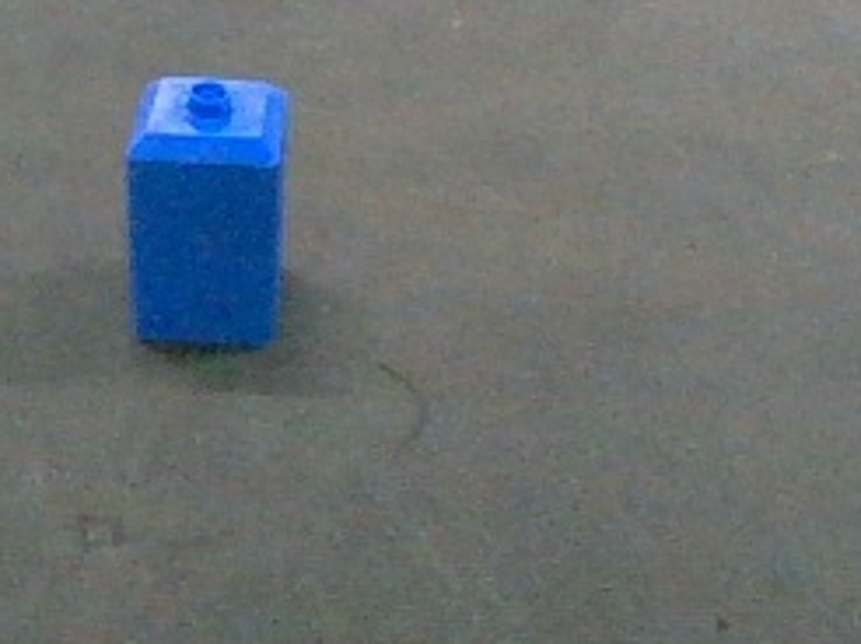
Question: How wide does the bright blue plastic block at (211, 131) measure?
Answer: roughly 44 mm

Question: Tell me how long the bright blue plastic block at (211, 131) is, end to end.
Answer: roughly 81 mm

